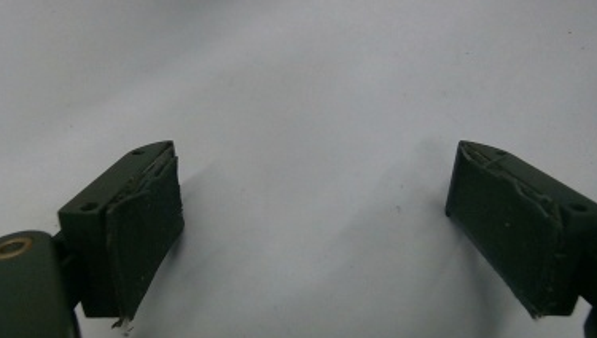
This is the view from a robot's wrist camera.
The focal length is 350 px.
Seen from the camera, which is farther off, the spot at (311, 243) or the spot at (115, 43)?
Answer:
spot at (115, 43)
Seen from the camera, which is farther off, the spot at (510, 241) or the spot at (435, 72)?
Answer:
spot at (435, 72)
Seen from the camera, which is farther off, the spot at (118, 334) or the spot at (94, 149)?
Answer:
spot at (94, 149)
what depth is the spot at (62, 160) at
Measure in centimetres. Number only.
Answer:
10.8
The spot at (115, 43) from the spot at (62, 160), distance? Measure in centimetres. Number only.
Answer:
5.0
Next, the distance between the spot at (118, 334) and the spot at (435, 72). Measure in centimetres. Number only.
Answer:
13.0
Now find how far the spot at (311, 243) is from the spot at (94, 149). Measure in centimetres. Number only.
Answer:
7.6
